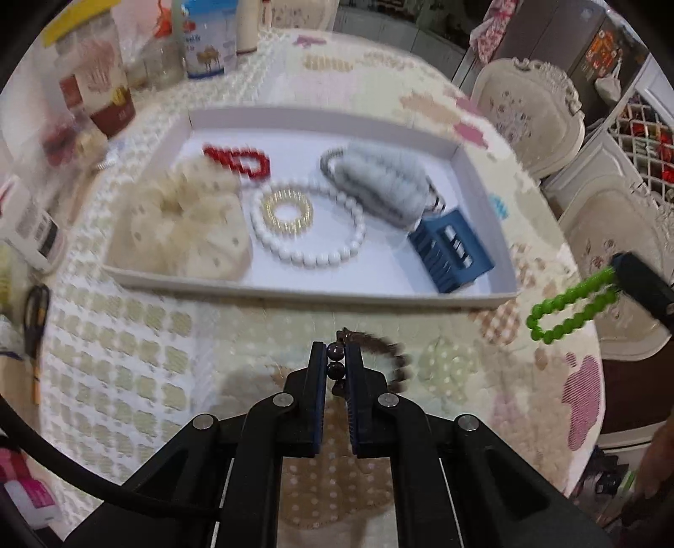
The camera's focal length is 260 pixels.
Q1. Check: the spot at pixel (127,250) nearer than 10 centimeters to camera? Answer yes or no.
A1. No.

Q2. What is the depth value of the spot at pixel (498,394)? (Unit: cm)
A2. Approx. 18.0 centimeters.

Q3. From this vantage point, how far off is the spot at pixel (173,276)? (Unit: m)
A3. Approx. 0.150 meters.

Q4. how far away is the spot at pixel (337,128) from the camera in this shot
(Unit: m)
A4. Approx. 0.259 meters.

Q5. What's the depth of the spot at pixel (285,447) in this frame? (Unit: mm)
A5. Approx. 65 millimeters.

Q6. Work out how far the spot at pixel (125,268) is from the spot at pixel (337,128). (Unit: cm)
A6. Approx. 25.5 centimeters.

